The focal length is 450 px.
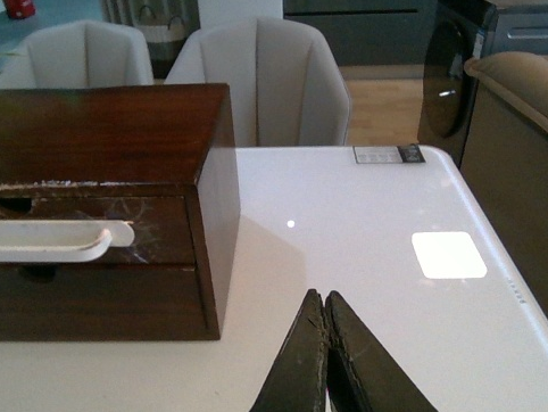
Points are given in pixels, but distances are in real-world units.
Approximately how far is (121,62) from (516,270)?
0.860 m

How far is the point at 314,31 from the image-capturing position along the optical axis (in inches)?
39.91

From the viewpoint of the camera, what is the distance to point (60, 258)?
0.403 metres

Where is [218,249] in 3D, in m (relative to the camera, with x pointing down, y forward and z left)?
(0.048, 0.496, 0.060)

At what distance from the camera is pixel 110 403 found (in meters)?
0.455

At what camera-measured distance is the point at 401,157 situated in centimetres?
89.5

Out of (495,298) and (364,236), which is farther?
(364,236)

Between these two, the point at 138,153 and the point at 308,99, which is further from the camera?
the point at 308,99

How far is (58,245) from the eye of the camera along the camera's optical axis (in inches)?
16.93

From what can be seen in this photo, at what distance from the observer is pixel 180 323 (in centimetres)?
49.0

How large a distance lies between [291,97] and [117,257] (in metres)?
0.703

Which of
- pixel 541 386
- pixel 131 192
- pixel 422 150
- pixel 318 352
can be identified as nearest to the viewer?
pixel 318 352

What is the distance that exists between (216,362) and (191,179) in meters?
0.214

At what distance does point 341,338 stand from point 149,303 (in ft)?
1.384

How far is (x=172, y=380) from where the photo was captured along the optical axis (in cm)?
47.4

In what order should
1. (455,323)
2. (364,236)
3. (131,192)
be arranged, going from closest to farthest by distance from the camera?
(131,192) < (455,323) < (364,236)

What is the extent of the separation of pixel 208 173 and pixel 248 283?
0.205m

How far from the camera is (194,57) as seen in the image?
987mm

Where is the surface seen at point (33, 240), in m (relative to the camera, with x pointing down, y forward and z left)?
(0.033, 0.427, 0.225)

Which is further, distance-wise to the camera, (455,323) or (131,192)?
(455,323)

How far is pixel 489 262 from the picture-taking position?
636 millimetres

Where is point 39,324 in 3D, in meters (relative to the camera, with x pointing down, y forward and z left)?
(0.130, 0.497, 0.256)

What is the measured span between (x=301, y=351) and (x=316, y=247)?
590 mm
